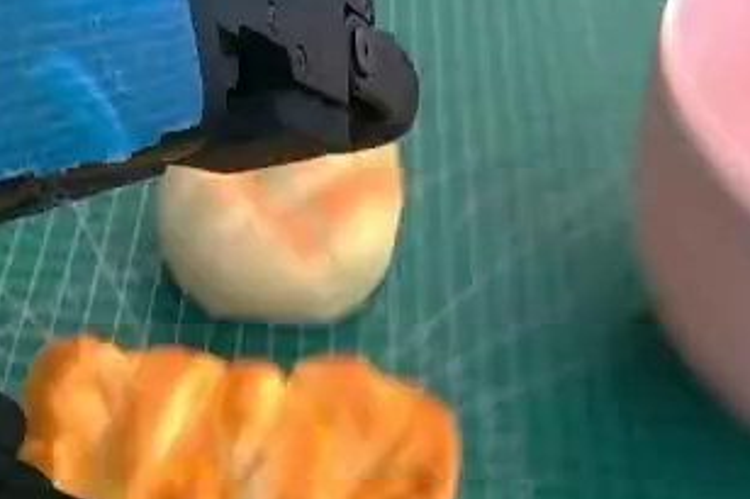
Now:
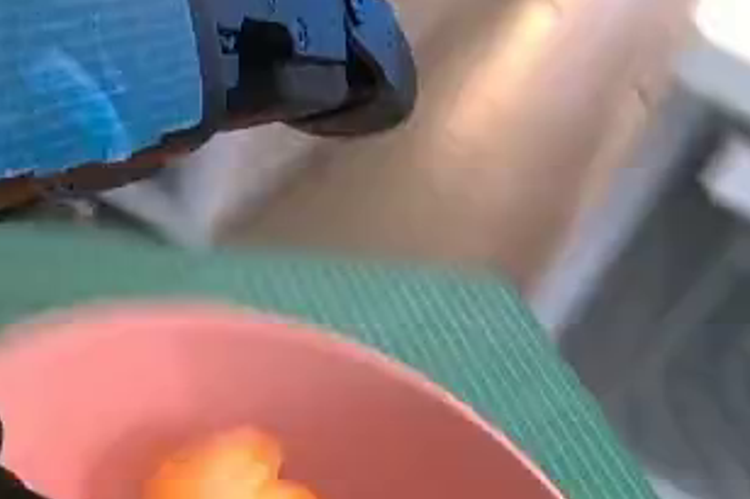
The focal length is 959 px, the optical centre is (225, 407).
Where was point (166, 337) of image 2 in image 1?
out of view
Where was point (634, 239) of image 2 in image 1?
out of view
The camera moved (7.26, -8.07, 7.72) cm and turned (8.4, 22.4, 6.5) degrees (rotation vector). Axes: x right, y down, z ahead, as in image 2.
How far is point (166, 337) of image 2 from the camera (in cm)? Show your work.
Same point in image 1: out of view, so can't triangulate
Depth: about 27.5 cm
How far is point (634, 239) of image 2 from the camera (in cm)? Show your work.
Same point in image 1: out of view, so can't triangulate
Depth: about 113.7 cm
